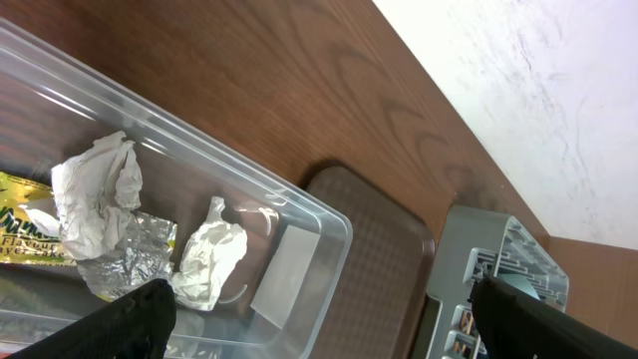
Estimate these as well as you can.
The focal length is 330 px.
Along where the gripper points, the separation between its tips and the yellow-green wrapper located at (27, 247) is 10.2cm.
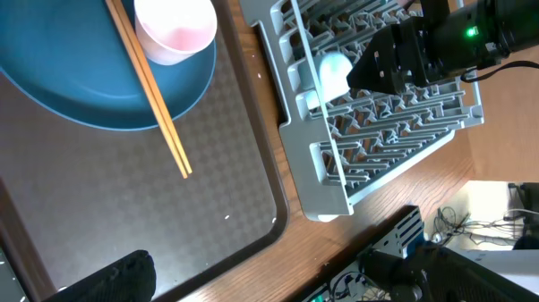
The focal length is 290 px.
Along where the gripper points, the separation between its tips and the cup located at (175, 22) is 25.4cm.
